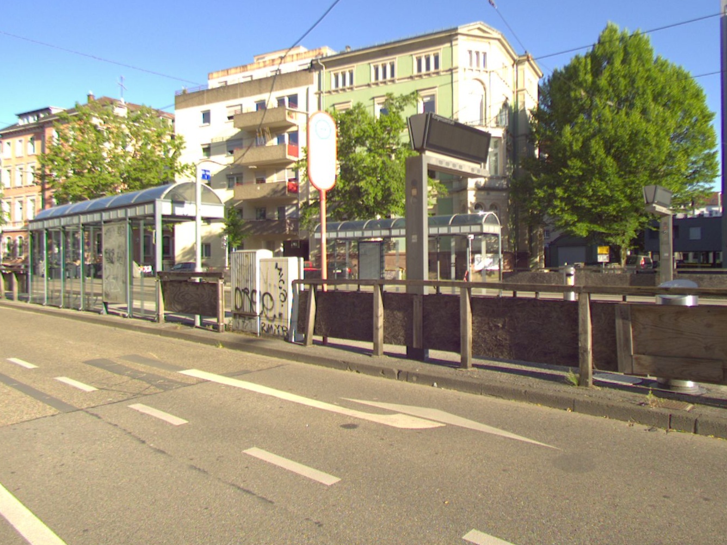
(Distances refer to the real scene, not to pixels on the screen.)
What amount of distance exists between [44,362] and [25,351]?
1.41 m

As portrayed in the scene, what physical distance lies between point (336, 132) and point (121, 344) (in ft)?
17.2

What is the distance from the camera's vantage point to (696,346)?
4846 mm

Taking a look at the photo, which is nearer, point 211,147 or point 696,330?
point 696,330

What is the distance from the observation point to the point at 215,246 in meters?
45.7

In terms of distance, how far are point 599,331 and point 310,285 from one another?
14.3 feet

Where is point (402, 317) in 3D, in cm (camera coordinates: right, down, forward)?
(52, 58, 718)

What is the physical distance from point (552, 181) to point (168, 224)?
73.1ft

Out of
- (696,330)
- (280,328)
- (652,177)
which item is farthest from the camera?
(652,177)

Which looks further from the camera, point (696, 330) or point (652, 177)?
point (652, 177)

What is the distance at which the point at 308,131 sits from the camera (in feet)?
26.8

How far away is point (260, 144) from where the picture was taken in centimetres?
4457

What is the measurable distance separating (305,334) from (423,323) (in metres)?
2.42

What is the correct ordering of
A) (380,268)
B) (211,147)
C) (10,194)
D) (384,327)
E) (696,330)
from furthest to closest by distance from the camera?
(10,194) → (211,147) → (380,268) → (384,327) → (696,330)

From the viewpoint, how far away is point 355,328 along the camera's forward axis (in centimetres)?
777

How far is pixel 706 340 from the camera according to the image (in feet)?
15.7

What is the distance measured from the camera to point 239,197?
42.4 meters

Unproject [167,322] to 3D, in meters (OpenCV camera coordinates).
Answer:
(-4.24, 1.04, 11.99)

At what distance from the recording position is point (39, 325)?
12.7 m

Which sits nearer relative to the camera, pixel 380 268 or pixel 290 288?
pixel 290 288

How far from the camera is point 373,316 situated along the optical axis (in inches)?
297

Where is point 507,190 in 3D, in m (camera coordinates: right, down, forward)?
(9.35, -5.16, 34.67)

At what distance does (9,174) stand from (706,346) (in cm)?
7119
